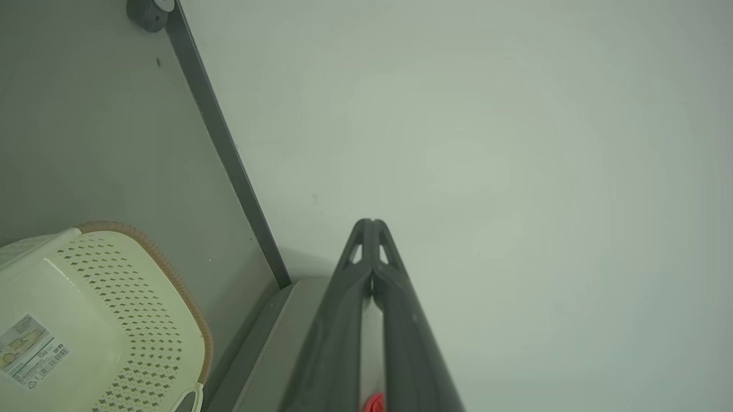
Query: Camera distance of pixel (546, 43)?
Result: About 17.2 inches
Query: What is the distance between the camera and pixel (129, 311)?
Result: About 15.0 inches
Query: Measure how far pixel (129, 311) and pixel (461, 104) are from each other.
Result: About 25.2 inches
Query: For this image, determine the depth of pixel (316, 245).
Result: About 29.6 inches
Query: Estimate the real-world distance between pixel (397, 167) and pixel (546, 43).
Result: About 13.1 inches
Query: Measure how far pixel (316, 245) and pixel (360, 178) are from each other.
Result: About 9.2 inches
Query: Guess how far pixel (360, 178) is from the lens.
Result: About 25.1 inches
